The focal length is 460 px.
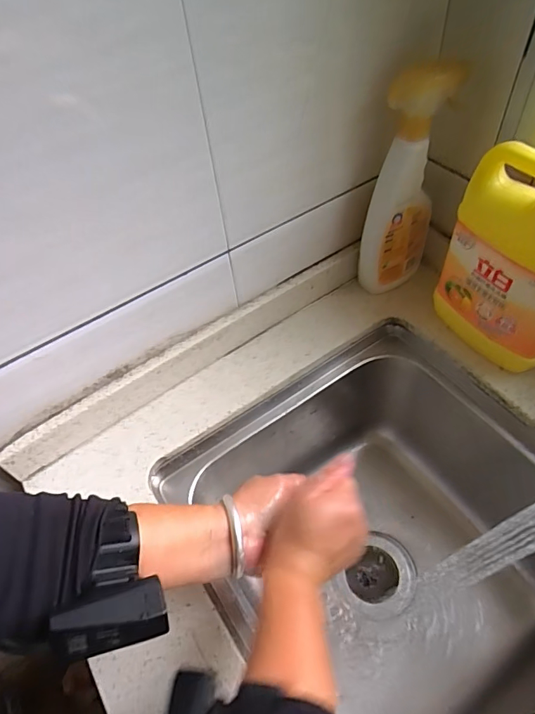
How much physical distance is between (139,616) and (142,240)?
31.1 cm

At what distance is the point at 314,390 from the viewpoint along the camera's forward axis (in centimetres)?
59.6

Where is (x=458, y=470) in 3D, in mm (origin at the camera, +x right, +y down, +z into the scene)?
(285, 169, 690)

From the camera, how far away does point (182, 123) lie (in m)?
0.391

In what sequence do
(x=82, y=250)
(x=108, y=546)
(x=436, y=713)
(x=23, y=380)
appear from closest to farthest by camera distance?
(x=108, y=546) < (x=82, y=250) < (x=23, y=380) < (x=436, y=713)

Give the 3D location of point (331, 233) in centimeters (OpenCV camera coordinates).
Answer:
(8.4, -16.1, 60.1)

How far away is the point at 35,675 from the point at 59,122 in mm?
1061

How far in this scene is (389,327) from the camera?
0.638 metres

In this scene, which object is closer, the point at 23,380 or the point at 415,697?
the point at 23,380

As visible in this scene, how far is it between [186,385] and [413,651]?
0.437 m

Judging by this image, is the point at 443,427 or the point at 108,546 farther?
the point at 443,427

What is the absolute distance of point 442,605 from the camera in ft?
1.986

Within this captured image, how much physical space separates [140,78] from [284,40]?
16.0cm

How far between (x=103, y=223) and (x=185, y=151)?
0.095 metres

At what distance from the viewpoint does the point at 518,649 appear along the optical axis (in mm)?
550

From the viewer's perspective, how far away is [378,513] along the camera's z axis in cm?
71.0

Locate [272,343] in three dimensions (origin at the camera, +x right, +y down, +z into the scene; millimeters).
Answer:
(6, -18, 604)

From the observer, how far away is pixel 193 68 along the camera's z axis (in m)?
0.369

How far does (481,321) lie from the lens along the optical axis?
0.532 m

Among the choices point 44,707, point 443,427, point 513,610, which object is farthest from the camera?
point 44,707

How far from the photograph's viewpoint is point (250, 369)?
581 mm

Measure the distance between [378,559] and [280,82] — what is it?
61.3 cm
